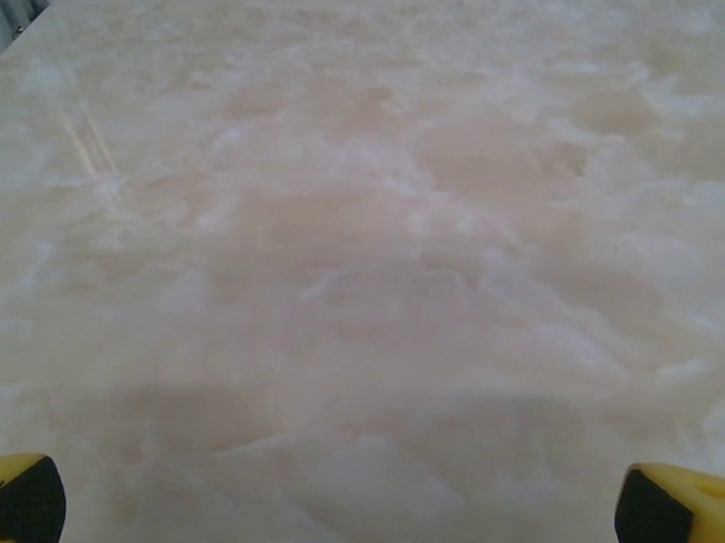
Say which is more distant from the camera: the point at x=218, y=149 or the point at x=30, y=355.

the point at x=218, y=149

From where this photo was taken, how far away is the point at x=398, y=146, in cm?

25.4 centimeters

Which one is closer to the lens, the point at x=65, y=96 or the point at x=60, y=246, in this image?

the point at x=60, y=246

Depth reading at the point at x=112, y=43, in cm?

34.5 centimeters

